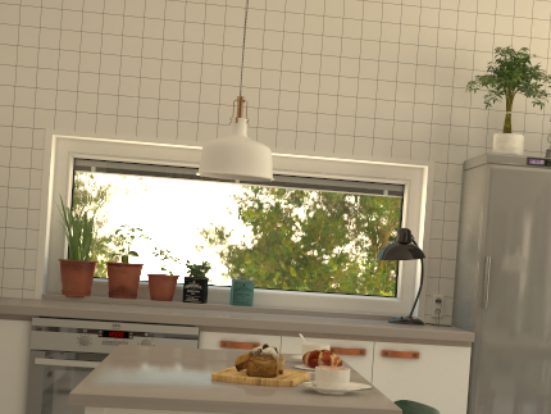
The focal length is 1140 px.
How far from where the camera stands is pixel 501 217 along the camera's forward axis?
5177 mm

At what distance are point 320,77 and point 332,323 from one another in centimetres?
130

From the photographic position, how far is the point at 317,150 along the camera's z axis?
5665mm

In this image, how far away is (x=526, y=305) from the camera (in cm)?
516

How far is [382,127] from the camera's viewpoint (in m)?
5.69

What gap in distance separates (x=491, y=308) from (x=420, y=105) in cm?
115

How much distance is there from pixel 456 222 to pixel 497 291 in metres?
0.62

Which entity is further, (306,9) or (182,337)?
(306,9)

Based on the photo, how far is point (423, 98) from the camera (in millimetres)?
5703

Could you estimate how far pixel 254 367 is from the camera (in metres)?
3.13

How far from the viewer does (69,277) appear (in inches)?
218

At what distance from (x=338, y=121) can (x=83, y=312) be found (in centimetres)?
159

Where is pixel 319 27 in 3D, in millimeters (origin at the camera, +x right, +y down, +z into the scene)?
(223, -884, 5689)

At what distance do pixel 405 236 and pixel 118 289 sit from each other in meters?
1.41

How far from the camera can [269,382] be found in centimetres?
308

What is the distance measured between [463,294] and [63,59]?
7.30 feet

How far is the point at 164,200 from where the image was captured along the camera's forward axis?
5794mm

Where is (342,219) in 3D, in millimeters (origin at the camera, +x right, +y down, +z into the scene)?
(346, 66, 5837)

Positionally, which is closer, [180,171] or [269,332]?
[269,332]

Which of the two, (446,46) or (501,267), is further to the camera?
(446,46)

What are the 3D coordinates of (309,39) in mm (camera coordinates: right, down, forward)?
(172, -826, 5684)
